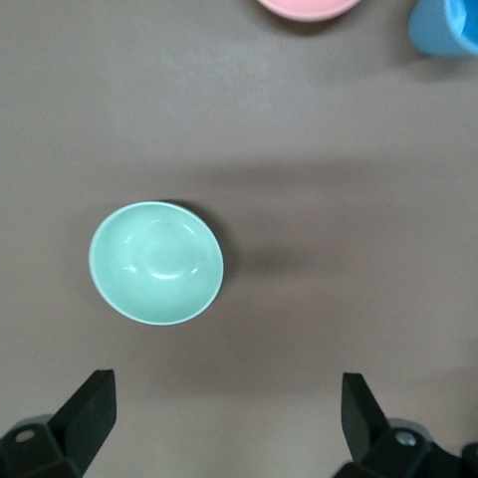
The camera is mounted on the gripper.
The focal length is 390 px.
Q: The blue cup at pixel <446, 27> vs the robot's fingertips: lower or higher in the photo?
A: higher
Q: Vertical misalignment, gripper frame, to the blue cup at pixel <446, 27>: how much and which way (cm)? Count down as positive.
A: -20.4
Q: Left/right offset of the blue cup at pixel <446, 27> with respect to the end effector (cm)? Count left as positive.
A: -15.4
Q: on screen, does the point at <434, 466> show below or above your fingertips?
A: below
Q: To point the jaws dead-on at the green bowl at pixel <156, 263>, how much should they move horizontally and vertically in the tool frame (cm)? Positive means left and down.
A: 10.1, -0.2
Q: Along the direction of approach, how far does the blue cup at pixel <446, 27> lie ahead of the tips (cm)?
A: 14.6
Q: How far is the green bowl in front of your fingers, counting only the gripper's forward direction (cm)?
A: 27.9
